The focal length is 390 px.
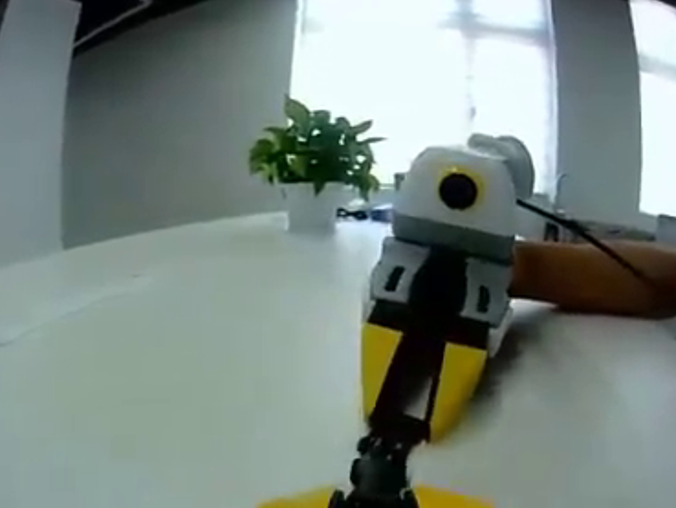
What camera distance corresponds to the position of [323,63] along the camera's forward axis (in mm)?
2432

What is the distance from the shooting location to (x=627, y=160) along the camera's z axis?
193.1 cm

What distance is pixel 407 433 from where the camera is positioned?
0.501 feet

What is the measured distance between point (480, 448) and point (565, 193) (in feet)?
7.842

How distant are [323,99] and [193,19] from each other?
1388 mm

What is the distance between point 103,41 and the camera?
2825 millimetres

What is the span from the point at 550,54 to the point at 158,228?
3.085 meters

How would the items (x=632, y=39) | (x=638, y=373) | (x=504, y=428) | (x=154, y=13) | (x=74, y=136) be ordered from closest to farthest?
(x=504, y=428) → (x=638, y=373) → (x=632, y=39) → (x=154, y=13) → (x=74, y=136)

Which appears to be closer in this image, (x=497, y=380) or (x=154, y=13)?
(x=497, y=380)

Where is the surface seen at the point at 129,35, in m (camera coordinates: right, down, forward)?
(-1.885, -2.042, 2.739)

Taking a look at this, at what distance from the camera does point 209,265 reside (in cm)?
57.3

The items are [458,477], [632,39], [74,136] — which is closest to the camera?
[458,477]

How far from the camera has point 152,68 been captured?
2.704 metres

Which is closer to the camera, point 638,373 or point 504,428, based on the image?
point 504,428

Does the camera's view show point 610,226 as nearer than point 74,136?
Yes

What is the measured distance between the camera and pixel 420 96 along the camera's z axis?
2302 millimetres

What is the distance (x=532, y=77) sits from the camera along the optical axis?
208.4 centimetres

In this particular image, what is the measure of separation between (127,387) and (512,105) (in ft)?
8.264

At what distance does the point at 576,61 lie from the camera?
193.0 centimetres

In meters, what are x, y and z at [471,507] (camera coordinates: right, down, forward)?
(0.034, 0.063, 0.079)

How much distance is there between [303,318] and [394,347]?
156mm

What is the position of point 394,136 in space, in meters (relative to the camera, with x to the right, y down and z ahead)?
(0.348, -0.753, 2.380)

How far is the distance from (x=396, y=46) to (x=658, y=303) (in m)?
2.441
